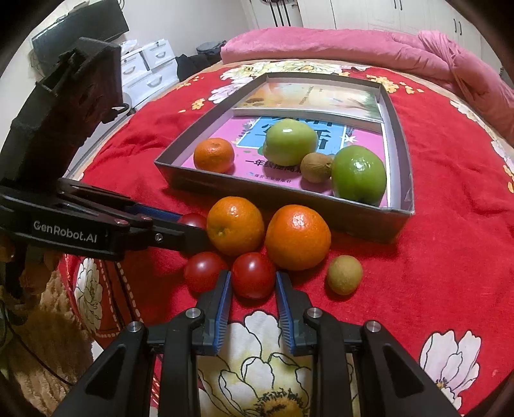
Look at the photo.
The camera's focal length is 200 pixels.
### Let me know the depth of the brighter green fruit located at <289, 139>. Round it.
The z-distance from the camera to the brighter green fruit located at <289, 139> is 6 inches.

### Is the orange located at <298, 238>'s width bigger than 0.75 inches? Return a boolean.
true

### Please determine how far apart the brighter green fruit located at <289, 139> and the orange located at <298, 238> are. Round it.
The real-world distance between the brighter green fruit located at <289, 139> and the orange located at <298, 238> is approximately 3 inches.

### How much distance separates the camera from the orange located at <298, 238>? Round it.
From where the picture was taken, the orange located at <298, 238> is about 4 inches away.

